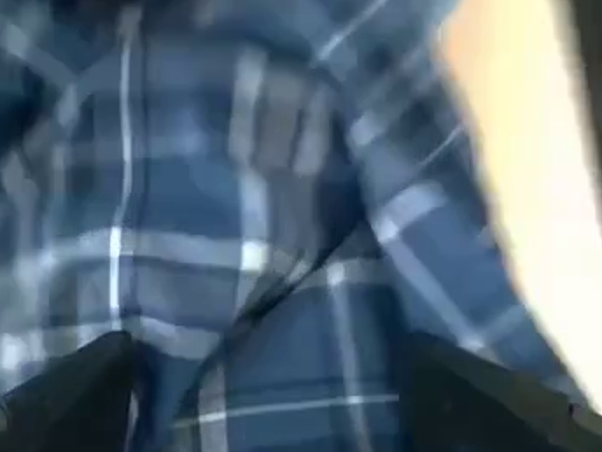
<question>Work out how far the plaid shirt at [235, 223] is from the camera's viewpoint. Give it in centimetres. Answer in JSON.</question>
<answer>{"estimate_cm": 10.7}</answer>
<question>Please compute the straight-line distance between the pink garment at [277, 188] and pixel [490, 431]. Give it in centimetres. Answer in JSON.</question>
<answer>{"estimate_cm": null}</answer>
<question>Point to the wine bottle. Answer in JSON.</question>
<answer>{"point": null}</answer>
